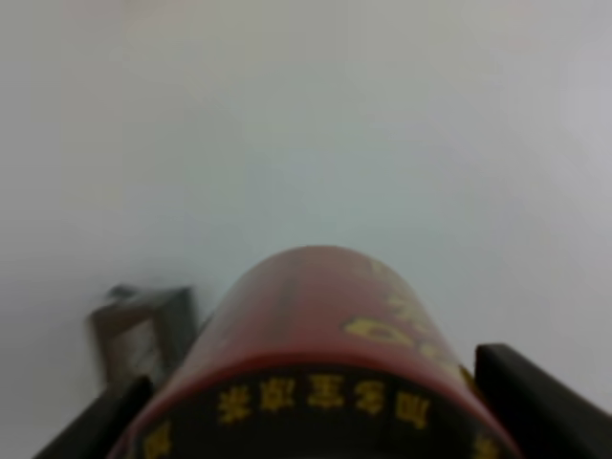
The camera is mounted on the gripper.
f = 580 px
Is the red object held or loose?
Held by the gripper

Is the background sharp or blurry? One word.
Blurry

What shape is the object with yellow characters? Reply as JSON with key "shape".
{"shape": "cylinder"}

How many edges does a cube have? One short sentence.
A cube has 12 edges.

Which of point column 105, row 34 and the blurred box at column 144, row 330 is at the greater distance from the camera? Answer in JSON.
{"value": "point column 105, row 34"}

